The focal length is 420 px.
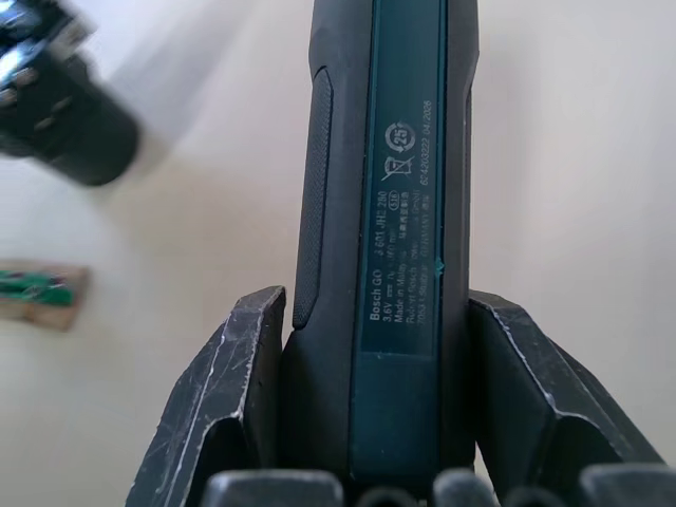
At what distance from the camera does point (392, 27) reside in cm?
8.5

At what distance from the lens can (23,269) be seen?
18.8cm

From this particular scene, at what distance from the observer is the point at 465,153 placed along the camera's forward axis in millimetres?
84

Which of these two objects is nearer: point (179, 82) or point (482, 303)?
point (482, 303)

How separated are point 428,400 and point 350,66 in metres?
0.07

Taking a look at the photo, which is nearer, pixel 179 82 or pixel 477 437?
pixel 477 437

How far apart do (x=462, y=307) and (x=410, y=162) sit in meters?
0.03

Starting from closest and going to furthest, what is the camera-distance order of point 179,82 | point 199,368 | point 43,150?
1. point 199,368
2. point 43,150
3. point 179,82

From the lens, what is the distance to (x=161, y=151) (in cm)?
19.4

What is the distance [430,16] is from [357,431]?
8.3 centimetres

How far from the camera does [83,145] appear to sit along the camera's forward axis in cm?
17.1

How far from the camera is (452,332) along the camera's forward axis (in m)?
0.08

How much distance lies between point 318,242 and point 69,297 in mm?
150

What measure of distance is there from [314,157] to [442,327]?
4.2 cm

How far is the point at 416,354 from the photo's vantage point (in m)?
0.07

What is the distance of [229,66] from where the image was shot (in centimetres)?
20.0

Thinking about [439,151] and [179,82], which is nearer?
[439,151]

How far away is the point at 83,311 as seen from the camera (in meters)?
0.17

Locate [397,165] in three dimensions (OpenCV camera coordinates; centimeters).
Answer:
(1.1, -1.7, 8.0)

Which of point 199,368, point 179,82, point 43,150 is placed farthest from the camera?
point 179,82

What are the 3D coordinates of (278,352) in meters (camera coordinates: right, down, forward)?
(-0.012, 0.020, 0.082)

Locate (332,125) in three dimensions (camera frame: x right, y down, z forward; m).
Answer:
(-0.001, -0.026, 0.084)

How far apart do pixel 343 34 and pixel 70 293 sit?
163mm
